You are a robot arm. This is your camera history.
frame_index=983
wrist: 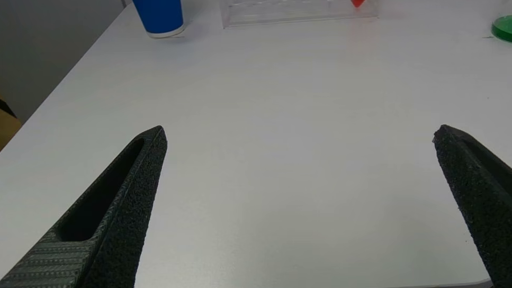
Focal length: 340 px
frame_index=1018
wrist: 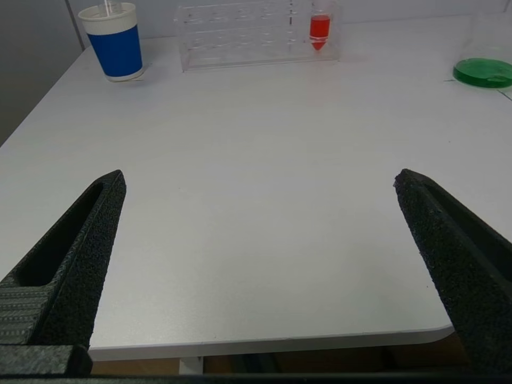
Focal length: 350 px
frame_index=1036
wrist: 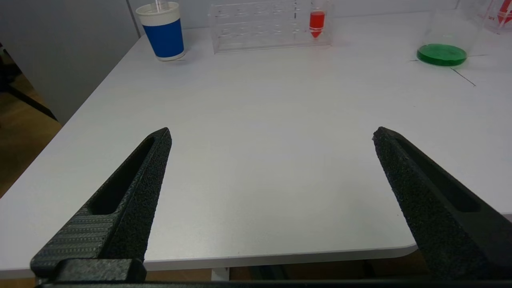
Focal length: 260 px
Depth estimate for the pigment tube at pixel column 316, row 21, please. 19.5 inches
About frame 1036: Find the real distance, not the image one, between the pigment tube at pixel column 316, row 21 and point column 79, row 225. 20.7 inches
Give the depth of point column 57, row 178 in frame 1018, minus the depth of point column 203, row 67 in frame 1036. -5.8 inches
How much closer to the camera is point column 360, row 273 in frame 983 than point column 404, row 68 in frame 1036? 8.5 inches
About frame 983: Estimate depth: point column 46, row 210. 11.3 inches
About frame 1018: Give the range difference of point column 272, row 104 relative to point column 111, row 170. 3.7 inches
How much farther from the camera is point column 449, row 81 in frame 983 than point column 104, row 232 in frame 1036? 11.8 inches
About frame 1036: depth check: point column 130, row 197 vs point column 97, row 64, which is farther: point column 97, row 64
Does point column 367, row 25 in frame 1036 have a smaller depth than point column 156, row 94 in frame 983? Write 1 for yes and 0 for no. 0
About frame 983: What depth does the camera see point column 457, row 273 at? 8.1 inches
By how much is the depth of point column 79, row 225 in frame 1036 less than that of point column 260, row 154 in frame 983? 9.5 inches
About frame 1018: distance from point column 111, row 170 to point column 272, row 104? 8.3 inches
